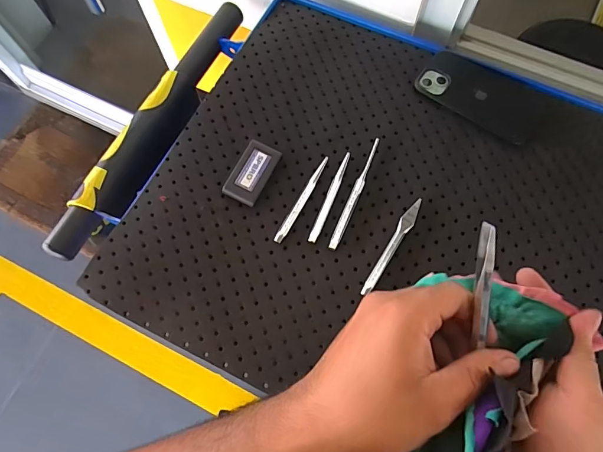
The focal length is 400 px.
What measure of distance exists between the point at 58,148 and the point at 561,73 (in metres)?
1.899

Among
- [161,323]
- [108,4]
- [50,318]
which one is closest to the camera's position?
[161,323]

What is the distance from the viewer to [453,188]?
0.463 meters

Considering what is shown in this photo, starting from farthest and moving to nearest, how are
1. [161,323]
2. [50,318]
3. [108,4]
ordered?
[108,4], [50,318], [161,323]

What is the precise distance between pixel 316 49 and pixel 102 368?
1.313m

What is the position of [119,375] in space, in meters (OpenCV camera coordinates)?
(-0.623, 0.512, 1.366)

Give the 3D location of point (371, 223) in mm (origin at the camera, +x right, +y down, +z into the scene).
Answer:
(79, -2, 452)

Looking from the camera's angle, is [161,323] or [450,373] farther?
[161,323]

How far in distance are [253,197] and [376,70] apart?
0.804 ft

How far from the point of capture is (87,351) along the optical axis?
1.384 meters

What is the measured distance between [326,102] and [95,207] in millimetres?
316

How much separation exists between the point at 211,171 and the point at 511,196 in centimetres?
34.8

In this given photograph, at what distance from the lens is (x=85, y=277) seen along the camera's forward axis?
0.414 metres

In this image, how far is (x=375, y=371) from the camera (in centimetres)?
22.2

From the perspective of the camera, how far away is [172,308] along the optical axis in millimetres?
414

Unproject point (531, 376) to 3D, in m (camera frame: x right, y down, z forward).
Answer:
(0.139, 0.092, 0.243)

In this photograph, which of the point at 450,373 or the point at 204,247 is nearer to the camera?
the point at 450,373

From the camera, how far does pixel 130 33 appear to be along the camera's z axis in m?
1.869

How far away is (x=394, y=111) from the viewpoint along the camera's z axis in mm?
504

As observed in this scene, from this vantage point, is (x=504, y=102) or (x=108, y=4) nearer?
(x=504, y=102)

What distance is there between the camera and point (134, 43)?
6.192 feet

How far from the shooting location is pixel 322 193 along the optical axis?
462 mm

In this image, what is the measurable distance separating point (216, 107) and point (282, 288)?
0.240 metres
